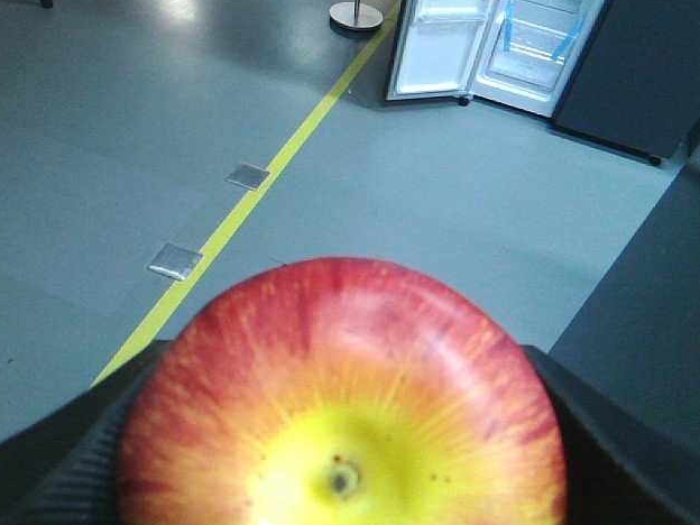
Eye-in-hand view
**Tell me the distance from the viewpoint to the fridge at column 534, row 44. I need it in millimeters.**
2241

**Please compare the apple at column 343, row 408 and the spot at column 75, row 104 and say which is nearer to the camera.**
apple at column 343, row 408

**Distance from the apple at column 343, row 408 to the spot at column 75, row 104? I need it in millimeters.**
2325

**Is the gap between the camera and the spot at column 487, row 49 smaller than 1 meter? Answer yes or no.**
no

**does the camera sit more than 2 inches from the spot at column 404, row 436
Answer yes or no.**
yes

